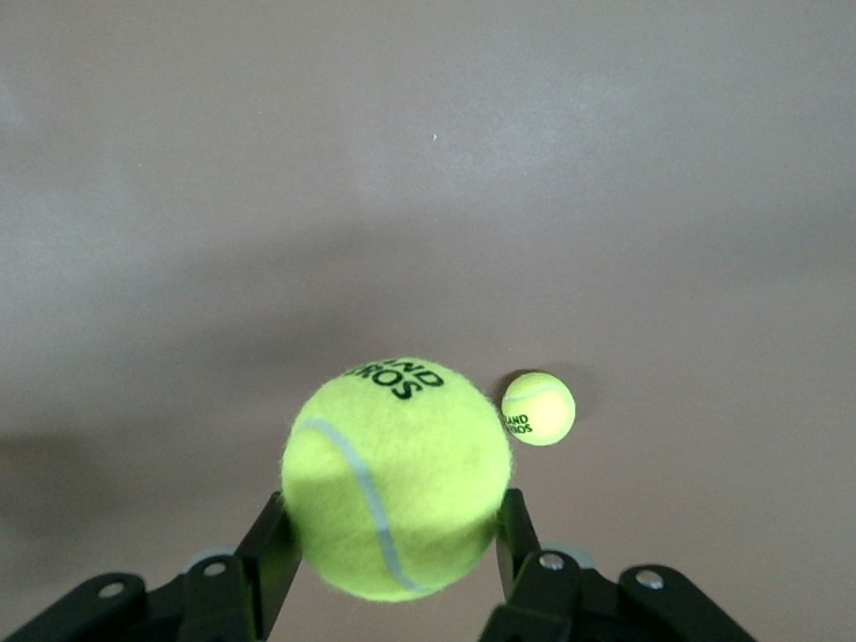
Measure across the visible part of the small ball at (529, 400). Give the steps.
Actual span ≈ 6.9 cm
Opposite edges: (510, 381), (565, 436)
Span in pixels = √((565 − 510)² + (436 − 381)²) = 78 px
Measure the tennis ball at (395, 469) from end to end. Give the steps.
Actual span ≈ 6.6 cm
Opposite edges: (359, 596), (426, 361)
Span in pixels = √((426 − 359)² + (596 − 361)²) = 244 px
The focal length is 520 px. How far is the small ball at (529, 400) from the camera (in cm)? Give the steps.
Distance = focal length × actual span / span in pixels = 520 × 6.9 / 78 = 46.0 cm
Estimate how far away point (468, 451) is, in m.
0.135
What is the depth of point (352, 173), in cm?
46.0
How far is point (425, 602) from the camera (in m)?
0.576
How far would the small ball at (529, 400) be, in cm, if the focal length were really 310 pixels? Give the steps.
Distance = focal length × actual span / span in pixels = 310 × 6.9 / 78 = 27.4 cm
